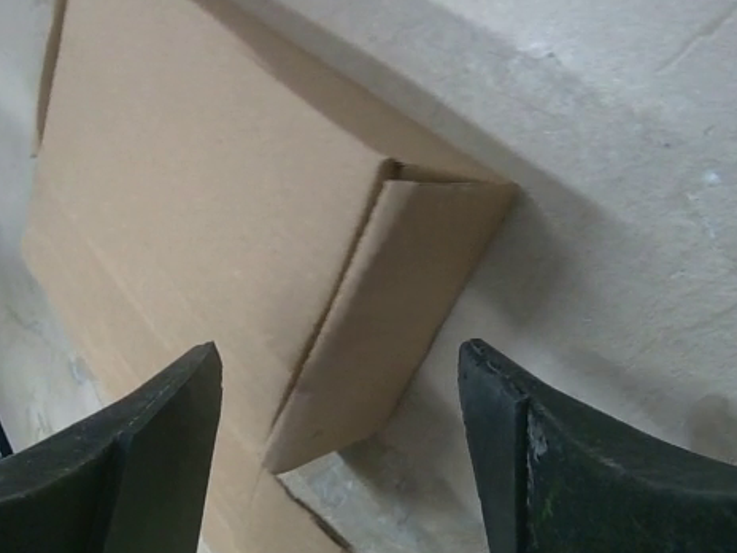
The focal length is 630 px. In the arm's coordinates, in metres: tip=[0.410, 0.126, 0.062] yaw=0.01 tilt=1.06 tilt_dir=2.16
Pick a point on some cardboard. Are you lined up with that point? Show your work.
Cardboard: pixel (232, 199)
Spot straight below the gripper: (344, 348)
Offset right in the picture ≈ -0.034 m
Offset up in the picture ≈ 0.037 m
Picture right, in the arm's axes = (cos(yaw), sin(yaw)) = (cos(0.01), sin(0.01)) = (1.000, 0.010)
Picture up, in the arm's axes = (-sin(yaw), cos(yaw)) = (-0.010, 1.000)
Move = offset right × picture right + offset up × picture up = -0.034 × (1.000, 0.010) + 0.037 × (-0.010, 1.000) = (-0.034, 0.037) m
Goal = tip + move = (0.410, 0.126) + (-0.034, 0.037) = (0.376, 0.163) m
Distance to move = √((-0.034)² + 0.037²) = 0.050 m
Lined up (within 0.02 m)? 0.050 ≥ 0.02, so no
